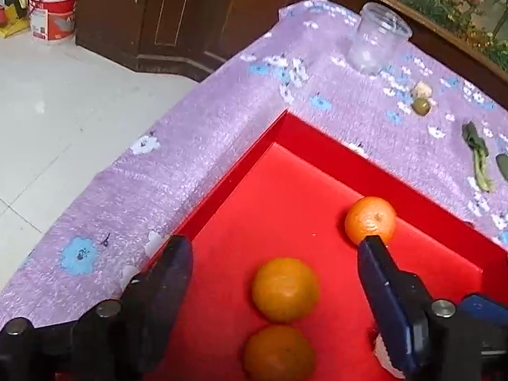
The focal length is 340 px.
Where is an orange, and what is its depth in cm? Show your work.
Position in the image: (284, 285)
Endpoints: (251, 290), (319, 290)
Span in pixels = 319 − 251 = 68 px
Actual span ≈ 3.5 cm
Depth = focal length × actual span ÷ span in pixels = 340 × 3.5 ÷ 68 = 17.5 cm
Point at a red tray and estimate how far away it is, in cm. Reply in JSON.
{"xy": [284, 198], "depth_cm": 23.8}
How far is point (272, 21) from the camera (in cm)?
133.0
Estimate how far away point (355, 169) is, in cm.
25.9
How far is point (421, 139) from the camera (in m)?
0.384
